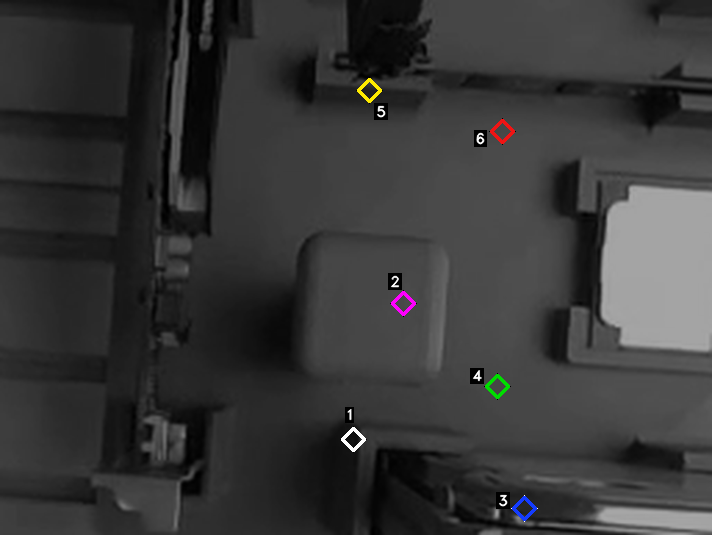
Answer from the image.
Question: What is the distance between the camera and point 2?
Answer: Looks like 215 mm.

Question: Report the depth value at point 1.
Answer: Approximately 323 mm.

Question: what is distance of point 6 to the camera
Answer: I'd say 364 mm.

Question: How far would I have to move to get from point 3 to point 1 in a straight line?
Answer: ~117 mm

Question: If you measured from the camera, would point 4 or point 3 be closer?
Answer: It looks like point 3 is nearer.

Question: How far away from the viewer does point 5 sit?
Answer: 340 mm.

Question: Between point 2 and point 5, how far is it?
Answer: Around 140 mm, point to point.

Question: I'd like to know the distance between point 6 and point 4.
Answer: It comes to 82 mm.

